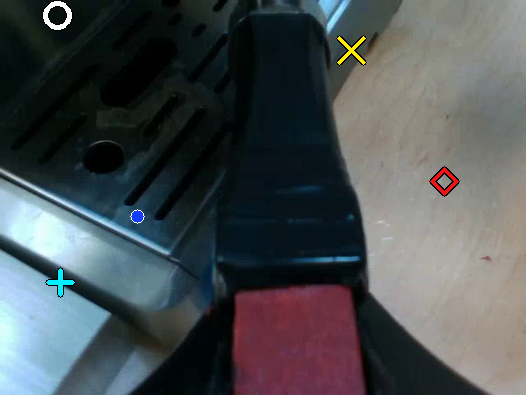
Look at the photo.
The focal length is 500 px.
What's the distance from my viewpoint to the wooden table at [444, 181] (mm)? 308 mm
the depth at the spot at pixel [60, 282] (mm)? 215 mm
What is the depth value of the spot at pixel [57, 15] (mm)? 253 mm
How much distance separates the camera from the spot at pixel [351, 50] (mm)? 307 mm
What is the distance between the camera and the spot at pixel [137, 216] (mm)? 220 mm
